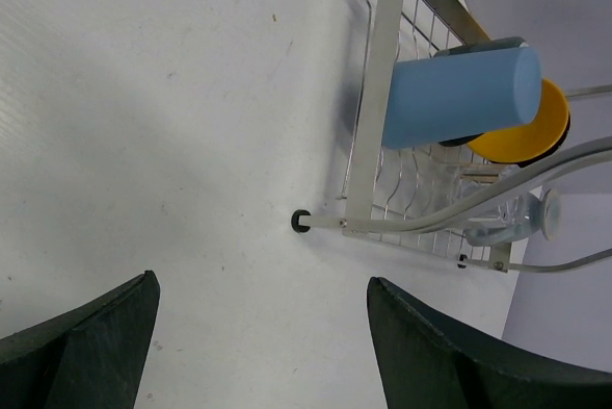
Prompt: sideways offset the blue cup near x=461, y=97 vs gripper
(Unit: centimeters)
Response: right: 15.6

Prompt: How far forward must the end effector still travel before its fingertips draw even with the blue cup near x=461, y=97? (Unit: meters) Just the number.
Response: 0.222

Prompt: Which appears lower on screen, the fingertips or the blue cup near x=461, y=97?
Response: the fingertips

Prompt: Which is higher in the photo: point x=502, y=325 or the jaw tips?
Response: the jaw tips

